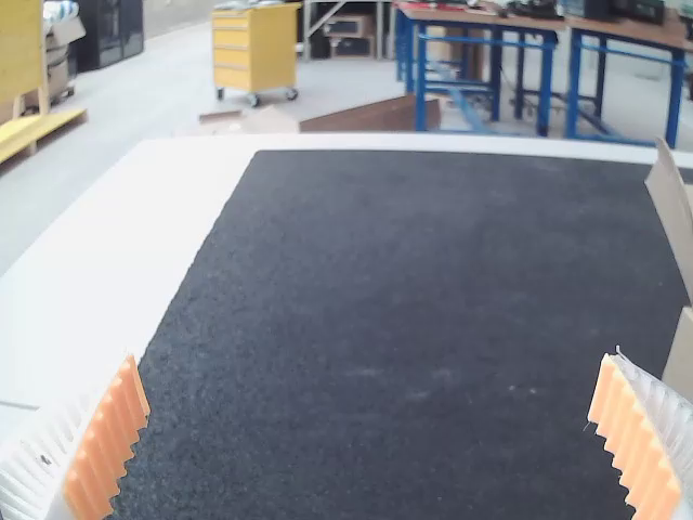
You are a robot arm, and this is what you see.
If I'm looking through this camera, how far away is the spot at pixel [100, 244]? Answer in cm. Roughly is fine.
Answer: I'd estimate 64 cm.
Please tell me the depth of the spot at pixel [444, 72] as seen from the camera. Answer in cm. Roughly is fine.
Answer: The depth is 599 cm.
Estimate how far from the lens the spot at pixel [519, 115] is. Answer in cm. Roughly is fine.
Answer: It's roughly 482 cm from the lens.
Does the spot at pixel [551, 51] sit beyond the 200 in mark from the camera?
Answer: no
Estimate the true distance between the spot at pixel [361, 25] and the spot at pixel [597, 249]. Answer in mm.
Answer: My estimate is 8162 mm.
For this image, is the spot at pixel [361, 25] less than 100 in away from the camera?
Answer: no
